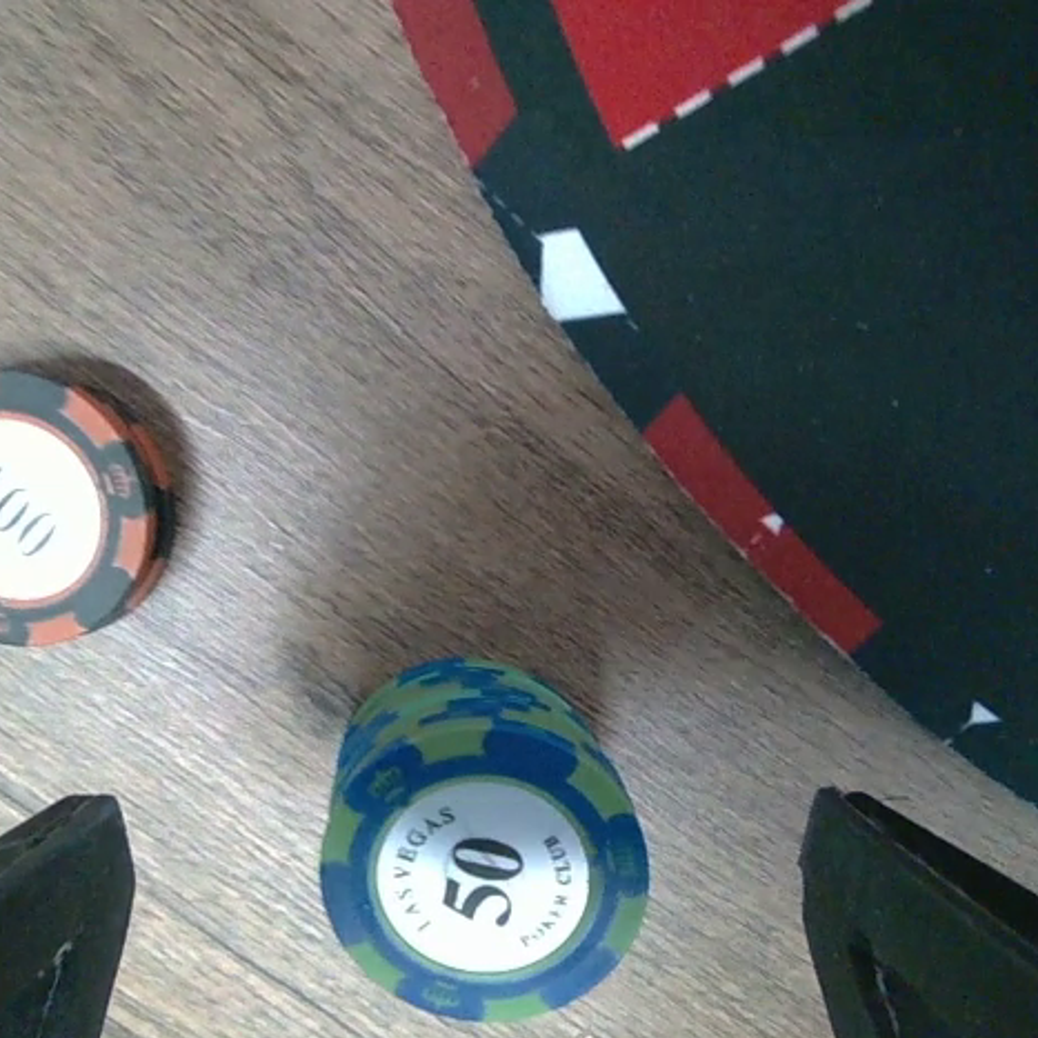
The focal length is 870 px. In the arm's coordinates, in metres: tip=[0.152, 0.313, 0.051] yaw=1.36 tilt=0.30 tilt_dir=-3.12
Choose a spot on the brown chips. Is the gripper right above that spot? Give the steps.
Brown chips: pixel (23, 507)
Going straight down, the gripper lands at: (469, 815)
Gap right in the picture ≈ -0.063 m
Gap up in the picture ≈ 0.033 m
Picture right, in the arm's axes = (cos(yaw), sin(yaw)) = (cos(1.36), sin(1.36)) = (0.209, 0.978)
Picture up, in the arm's axes = (-sin(yaw), cos(yaw)) = (-0.978, 0.209)
Move = gap right × picture right + gap up × picture up = -0.063 × (0.209, 0.978) + 0.033 × (-0.978, 0.209) = (-0.045, -0.055) m
Goal = tip + move = (0.152, 0.313) + (-0.045, -0.055) = (0.107, 0.258) m
Length of the move = √((-0.045)² + (-0.055)²) = 0.071 m
Lined up (within 0.02 m)? 0.071 ≥ 0.02, so no
